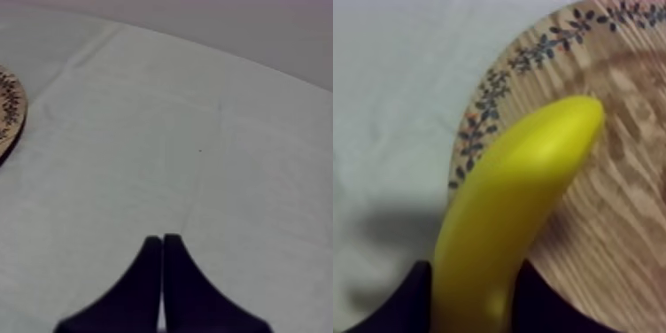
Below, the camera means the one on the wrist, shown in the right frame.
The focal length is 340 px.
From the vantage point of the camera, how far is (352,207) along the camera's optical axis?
0.304 m

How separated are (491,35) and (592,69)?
0.093 m

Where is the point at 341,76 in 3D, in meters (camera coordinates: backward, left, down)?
(-0.307, 0.156, -0.091)

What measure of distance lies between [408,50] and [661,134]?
0.233 metres

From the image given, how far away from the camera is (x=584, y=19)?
258 mm

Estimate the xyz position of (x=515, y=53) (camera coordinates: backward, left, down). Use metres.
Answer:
(-0.264, -0.014, -0.090)

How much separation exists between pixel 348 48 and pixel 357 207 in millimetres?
161

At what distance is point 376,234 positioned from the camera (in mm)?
300

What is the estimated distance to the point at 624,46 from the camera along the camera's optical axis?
0.839 ft

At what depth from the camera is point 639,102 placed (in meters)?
0.257

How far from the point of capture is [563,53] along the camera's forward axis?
260 mm

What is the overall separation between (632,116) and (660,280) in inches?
5.42

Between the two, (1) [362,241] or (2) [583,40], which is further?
(1) [362,241]

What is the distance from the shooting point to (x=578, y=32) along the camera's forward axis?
10.18 inches

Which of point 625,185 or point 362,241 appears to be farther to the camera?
point 362,241

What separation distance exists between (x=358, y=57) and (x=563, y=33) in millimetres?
195

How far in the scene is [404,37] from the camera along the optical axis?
29.7 centimetres

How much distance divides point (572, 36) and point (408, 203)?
0.654 feet

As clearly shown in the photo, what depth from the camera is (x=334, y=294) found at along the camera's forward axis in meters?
0.306

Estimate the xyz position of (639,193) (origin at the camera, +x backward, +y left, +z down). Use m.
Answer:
(-0.259, -0.112, 0.021)
